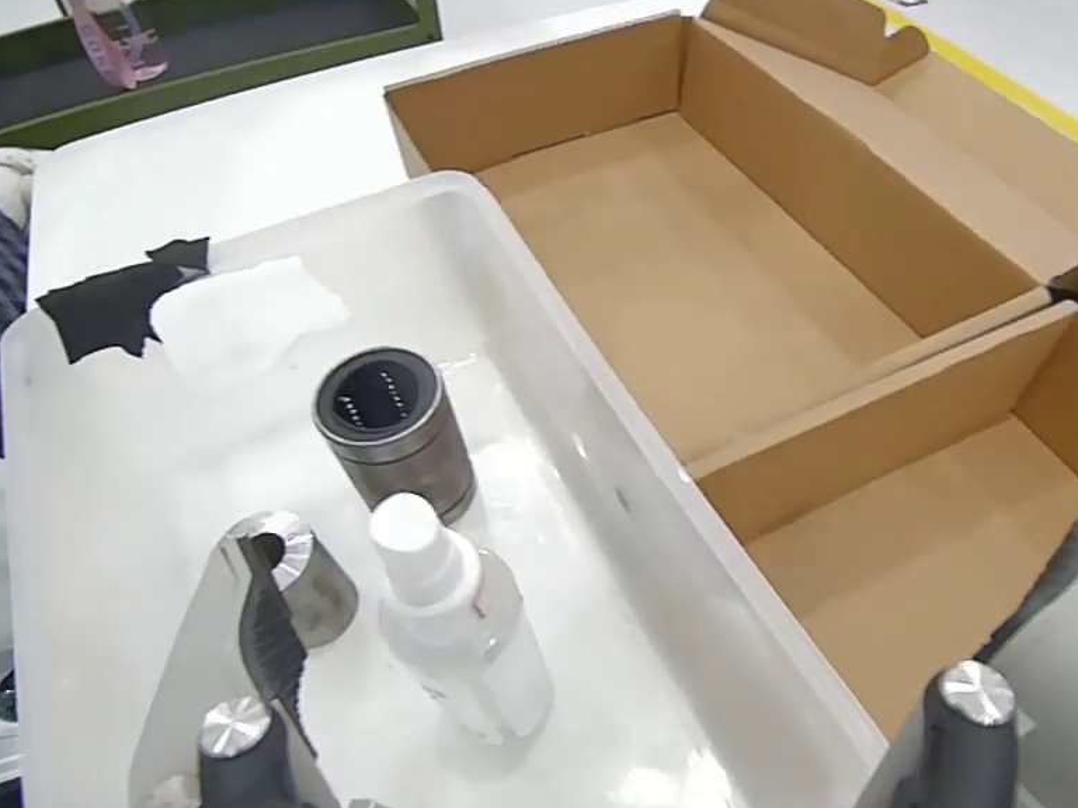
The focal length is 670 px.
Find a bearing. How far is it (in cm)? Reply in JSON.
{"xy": [388, 436], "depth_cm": 25.0}
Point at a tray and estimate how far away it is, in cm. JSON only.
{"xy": [515, 284], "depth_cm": 27.3}
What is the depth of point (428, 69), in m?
0.526
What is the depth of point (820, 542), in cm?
29.8
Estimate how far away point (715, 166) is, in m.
0.444
